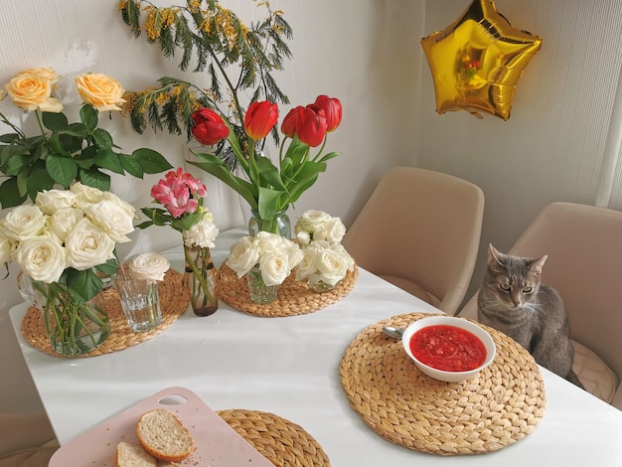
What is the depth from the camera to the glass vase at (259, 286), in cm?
115.2
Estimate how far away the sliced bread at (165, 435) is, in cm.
79.7
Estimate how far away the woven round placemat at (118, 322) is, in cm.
111.9
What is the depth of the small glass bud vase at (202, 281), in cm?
111.6
